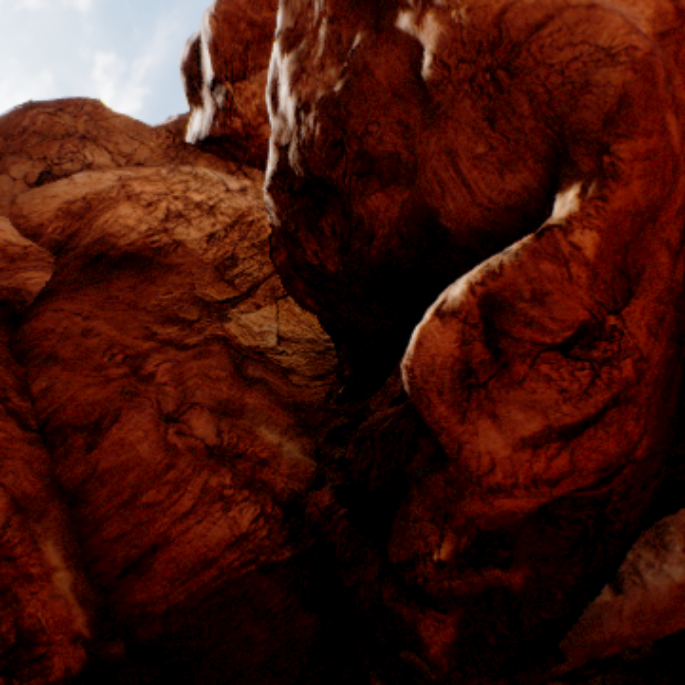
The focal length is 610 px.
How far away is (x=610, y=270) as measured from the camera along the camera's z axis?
8.33 m

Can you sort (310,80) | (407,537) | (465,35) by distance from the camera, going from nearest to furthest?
(465,35) → (407,537) → (310,80)

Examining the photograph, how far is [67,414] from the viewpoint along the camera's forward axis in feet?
47.0

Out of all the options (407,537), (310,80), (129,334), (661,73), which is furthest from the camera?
(129,334)

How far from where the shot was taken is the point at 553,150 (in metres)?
8.41

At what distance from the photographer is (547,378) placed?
28.4 feet

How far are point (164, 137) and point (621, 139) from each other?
25.3 m

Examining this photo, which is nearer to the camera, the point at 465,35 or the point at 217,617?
the point at 465,35

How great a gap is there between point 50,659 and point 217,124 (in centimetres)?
2267

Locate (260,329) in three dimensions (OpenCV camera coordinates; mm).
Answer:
(-2517, -401, 18024)

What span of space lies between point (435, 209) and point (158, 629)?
37.9 feet

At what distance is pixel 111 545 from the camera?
45.8ft

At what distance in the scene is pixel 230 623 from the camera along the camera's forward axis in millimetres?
13877

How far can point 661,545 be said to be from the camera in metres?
13.3

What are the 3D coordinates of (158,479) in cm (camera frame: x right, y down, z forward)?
(-444, 326, 1408)

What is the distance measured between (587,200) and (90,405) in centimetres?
1177

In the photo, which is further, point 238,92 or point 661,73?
point 238,92

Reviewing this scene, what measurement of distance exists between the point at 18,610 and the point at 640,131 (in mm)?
13989

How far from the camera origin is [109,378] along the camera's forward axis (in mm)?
14809

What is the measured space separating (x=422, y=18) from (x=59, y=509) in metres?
12.7

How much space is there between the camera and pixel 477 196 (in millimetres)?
9291

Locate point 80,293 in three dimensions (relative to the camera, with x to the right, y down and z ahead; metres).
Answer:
(-7.29, -1.37, 16.13)

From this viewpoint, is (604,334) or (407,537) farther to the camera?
(407,537)
